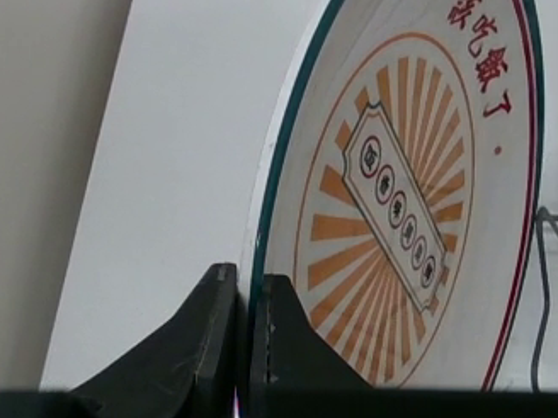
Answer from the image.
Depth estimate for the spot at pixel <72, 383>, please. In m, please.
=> 0.432
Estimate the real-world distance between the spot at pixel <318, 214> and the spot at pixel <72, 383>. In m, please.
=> 0.317
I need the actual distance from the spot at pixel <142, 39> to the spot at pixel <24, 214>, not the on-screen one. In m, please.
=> 0.157
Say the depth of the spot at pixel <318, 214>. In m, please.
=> 0.173
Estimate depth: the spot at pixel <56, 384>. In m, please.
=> 0.435
